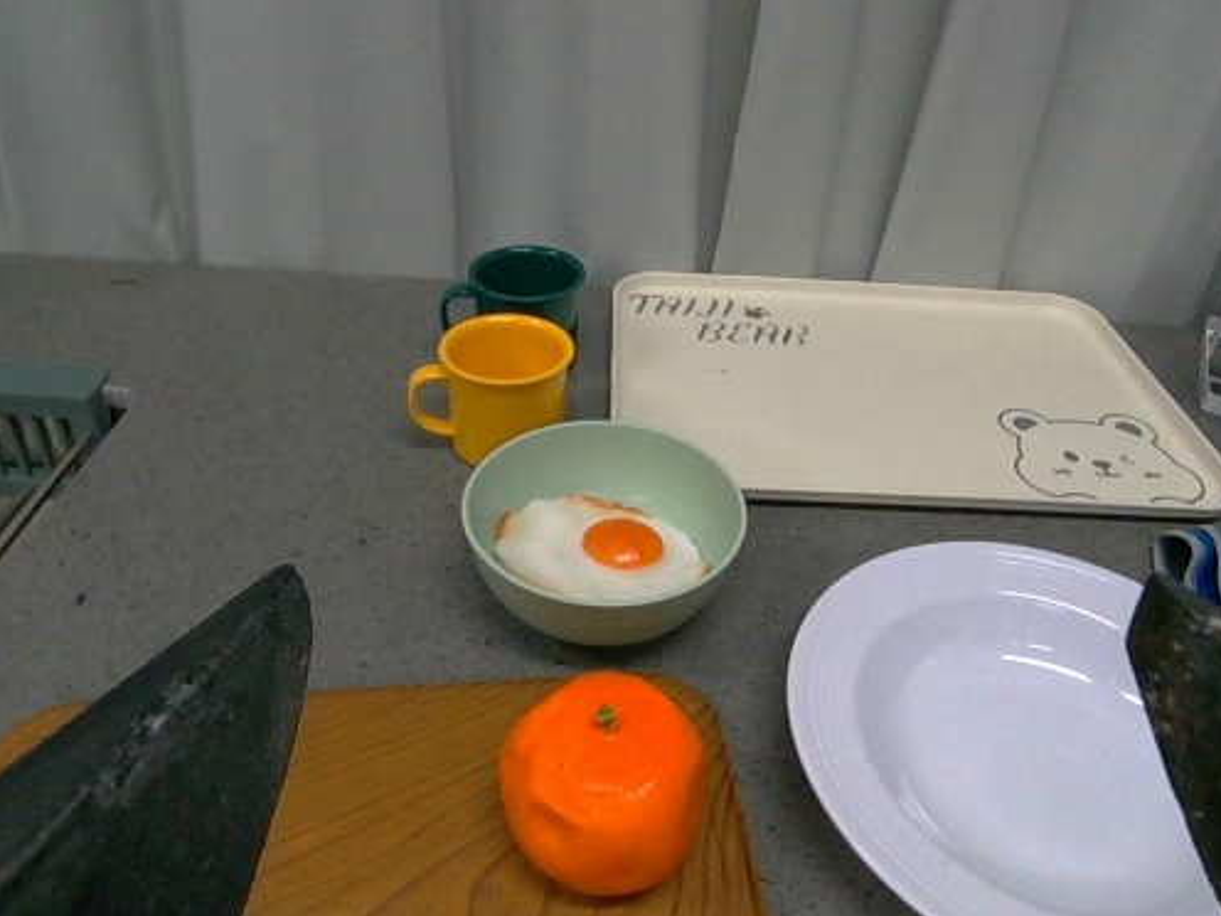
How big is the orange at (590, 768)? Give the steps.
Physical size ~ 7.3 cm
Edge pixels: (531, 709), (684, 862)
Apparent size = sqrt((684 - 531)**2 + (862 - 709)**2) = 216 px
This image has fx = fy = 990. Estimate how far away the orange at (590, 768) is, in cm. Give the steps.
Depth = focal length * physical size / apparent size = 990 * 7.3 / 216 = 33.5 cm
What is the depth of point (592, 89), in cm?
68.6
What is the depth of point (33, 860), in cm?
6.2
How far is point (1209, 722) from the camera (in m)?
0.086
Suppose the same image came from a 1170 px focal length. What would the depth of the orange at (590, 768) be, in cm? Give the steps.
Depth = focal length * physical size / apparent size = 1170 * 7.3 / 216 = 39.5 cm
